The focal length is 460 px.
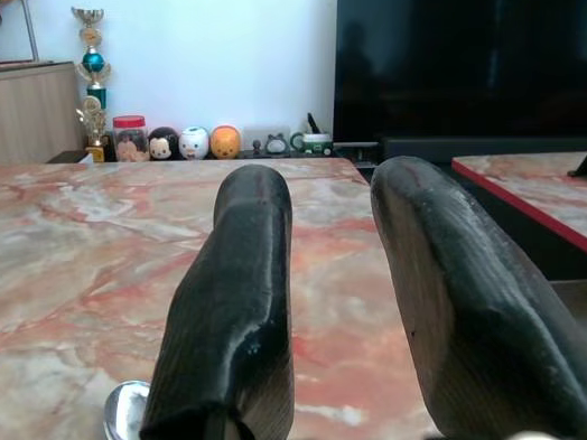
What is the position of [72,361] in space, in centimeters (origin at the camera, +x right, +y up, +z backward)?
(-17.3, -11.0, -35.2)

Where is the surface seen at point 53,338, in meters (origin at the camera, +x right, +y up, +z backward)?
(-0.203, -0.100, -0.378)

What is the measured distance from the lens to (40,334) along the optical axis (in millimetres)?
385

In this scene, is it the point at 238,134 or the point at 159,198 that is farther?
the point at 238,134

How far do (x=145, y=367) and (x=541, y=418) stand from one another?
320mm

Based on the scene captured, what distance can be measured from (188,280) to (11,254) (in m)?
0.545

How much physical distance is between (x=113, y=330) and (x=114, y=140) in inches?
46.16

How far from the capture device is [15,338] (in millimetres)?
378

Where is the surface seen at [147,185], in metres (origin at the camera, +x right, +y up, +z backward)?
(-0.253, 0.061, -0.770)

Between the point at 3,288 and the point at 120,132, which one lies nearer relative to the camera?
the point at 3,288

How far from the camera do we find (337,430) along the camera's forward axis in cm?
29.2

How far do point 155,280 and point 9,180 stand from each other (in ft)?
1.690

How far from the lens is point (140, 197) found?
2.340 feet

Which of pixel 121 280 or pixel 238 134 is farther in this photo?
pixel 238 134

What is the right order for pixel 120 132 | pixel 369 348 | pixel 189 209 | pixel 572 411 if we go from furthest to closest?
pixel 120 132 > pixel 189 209 > pixel 369 348 > pixel 572 411

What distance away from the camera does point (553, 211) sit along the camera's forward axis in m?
0.658

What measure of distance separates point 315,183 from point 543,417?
0.718 metres

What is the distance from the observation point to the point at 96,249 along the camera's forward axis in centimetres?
53.7

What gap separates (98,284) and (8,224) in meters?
0.248

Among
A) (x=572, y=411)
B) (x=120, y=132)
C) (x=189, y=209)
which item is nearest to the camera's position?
(x=572, y=411)

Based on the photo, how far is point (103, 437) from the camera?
0.288 metres

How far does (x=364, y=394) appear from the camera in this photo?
12.64 inches

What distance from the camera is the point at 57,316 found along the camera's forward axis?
40.9 cm
